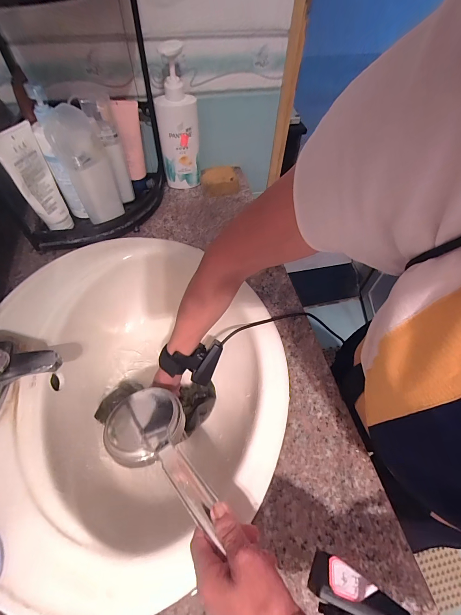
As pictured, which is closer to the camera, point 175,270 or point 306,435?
point 306,435

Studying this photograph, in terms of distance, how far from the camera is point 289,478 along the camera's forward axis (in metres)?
0.367

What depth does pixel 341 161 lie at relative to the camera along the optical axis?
18.6 cm

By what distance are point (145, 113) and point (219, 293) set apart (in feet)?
1.632

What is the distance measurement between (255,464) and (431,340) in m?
0.267

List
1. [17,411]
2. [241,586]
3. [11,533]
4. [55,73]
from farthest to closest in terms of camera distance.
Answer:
[55,73] > [17,411] > [11,533] > [241,586]

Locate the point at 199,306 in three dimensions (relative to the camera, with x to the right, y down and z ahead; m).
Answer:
(-0.039, -0.002, 0.357)

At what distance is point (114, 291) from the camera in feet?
1.800

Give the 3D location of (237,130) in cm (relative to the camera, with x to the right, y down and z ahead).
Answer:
(1.6, -42.2, 68.3)

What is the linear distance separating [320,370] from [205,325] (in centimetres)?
20.2

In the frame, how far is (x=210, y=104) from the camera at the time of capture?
611 millimetres

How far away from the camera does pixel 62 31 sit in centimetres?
47.3

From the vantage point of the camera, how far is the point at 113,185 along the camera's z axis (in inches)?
21.76

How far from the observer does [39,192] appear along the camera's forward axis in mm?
512

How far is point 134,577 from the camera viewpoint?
295 millimetres

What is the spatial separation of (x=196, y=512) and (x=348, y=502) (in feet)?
0.652

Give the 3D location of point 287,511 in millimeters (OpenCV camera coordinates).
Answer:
(68, 246, 345)

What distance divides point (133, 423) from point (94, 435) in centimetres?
6.7

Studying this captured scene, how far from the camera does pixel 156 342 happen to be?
0.598 meters

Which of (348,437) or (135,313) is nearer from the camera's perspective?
(348,437)

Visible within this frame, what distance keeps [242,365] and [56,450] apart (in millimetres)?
289

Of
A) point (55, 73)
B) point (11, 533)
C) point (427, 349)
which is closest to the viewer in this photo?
point (427, 349)

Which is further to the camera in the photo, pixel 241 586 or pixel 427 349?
pixel 241 586
